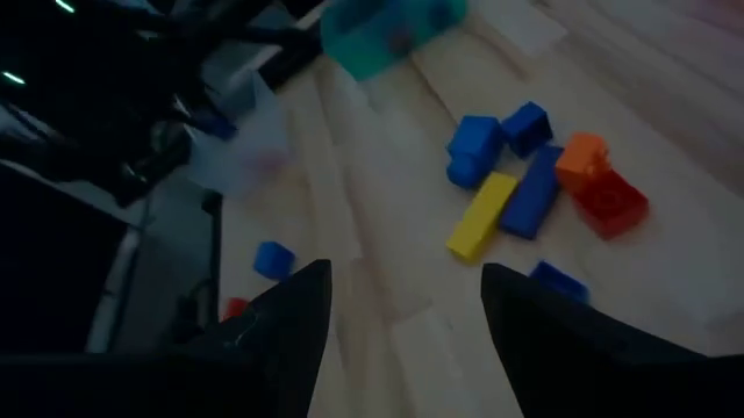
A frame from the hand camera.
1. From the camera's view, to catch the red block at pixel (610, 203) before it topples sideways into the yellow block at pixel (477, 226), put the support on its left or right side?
left
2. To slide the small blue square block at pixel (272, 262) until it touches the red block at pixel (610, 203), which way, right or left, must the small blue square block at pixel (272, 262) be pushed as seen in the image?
right
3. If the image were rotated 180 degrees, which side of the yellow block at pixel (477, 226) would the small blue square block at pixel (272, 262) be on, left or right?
right
